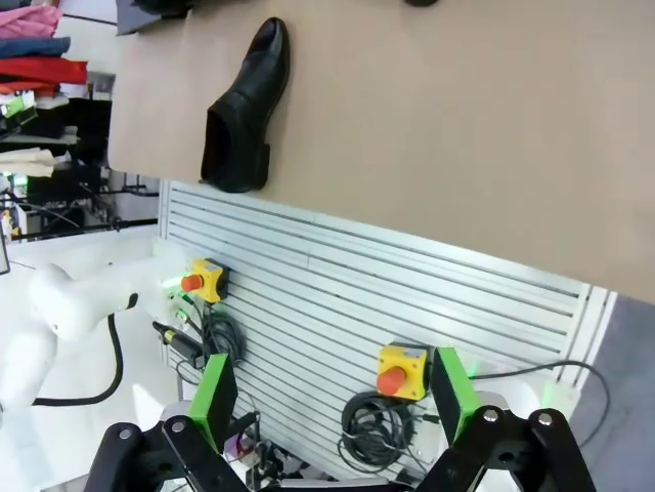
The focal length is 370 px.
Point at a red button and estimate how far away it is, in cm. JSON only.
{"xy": [392, 379], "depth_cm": 53.9}
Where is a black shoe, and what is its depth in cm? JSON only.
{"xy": [235, 159], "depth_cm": 49.2}
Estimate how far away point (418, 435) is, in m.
0.611
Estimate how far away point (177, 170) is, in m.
0.683
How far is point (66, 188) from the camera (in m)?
2.434
